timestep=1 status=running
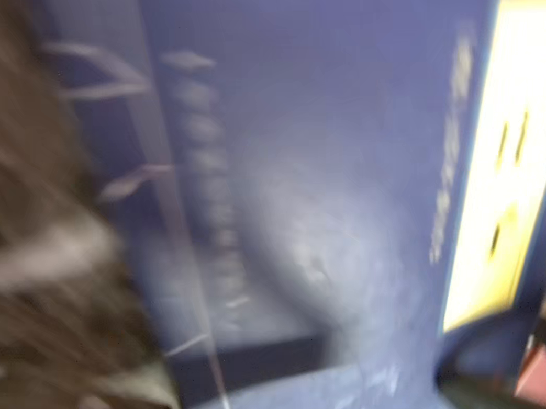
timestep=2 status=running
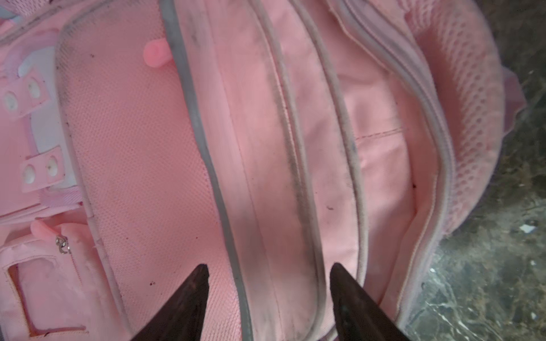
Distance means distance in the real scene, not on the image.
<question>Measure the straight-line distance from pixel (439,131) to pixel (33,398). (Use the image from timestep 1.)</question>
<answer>10.5 cm.</answer>
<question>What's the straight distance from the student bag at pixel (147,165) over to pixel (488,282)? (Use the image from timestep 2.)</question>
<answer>25.9 cm.</answer>
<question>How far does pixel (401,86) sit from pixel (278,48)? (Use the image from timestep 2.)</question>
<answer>6.4 cm.</answer>
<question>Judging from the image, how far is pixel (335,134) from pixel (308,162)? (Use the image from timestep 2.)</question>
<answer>1.9 cm.</answer>
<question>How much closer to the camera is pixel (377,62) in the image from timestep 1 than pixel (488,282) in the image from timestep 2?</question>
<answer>7.4 cm.</answer>
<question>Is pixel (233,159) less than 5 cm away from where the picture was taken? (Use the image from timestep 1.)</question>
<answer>No.</answer>
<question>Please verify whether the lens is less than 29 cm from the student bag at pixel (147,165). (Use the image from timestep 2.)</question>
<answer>Yes.</answer>
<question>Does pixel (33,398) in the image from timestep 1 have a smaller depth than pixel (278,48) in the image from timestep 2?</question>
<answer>Yes.</answer>
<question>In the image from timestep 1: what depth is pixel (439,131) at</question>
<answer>8.5 cm.</answer>
